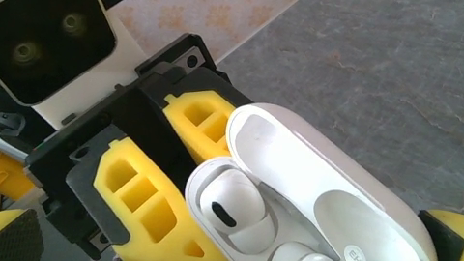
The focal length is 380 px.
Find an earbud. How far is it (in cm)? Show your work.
Location: (232, 204)
Edges: (211, 181), (270, 246)
Size in the image = √((270 - 211)² + (246 - 181)²) = 88 px
Real size ≈ 2.2 cm
Distance = focal length × real size / size in the image = 380 × 2.2 / 88 = 9.5 cm
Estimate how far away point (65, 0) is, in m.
0.123
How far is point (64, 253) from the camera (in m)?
0.616
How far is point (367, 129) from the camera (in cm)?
45.7
